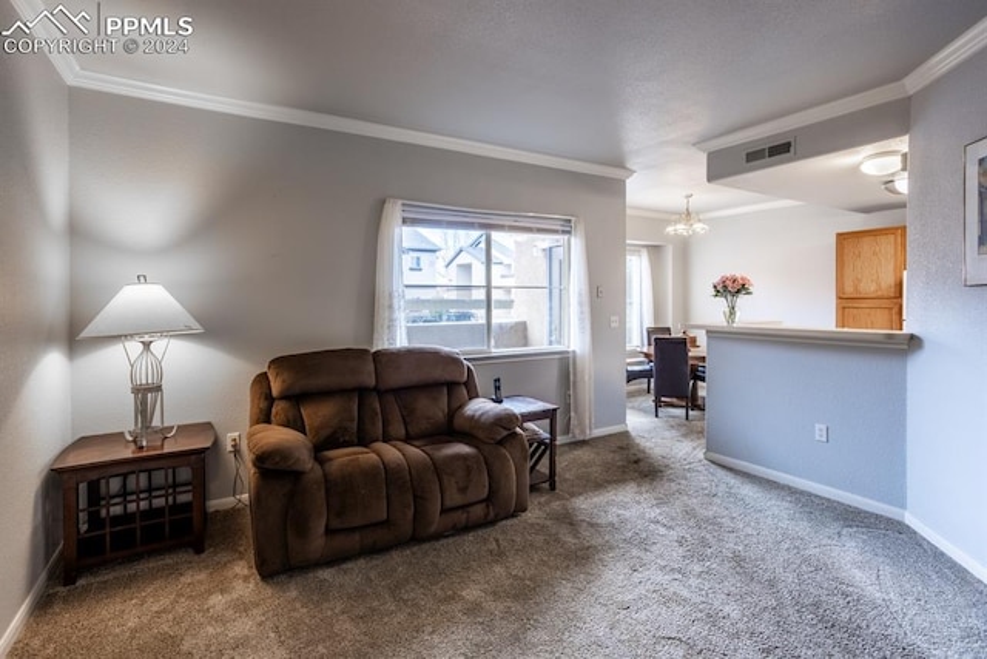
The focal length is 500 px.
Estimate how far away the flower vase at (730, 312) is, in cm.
453.9
